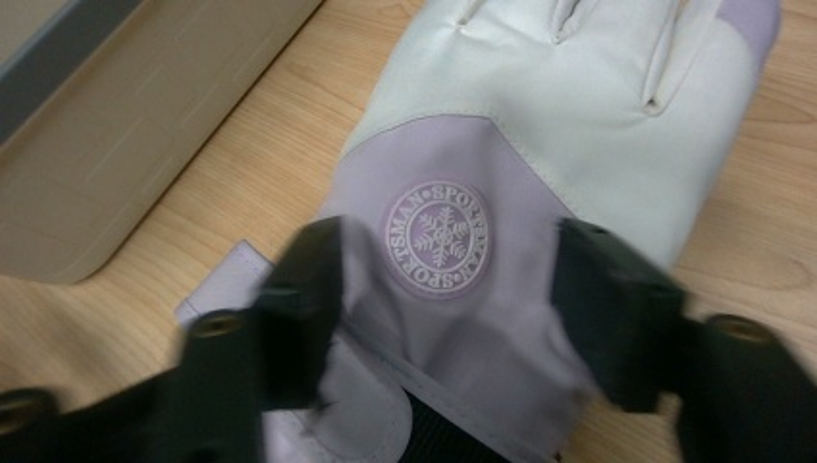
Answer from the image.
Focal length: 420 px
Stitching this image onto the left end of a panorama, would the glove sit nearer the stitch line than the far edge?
yes
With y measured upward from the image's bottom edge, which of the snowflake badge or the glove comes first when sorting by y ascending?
the snowflake badge
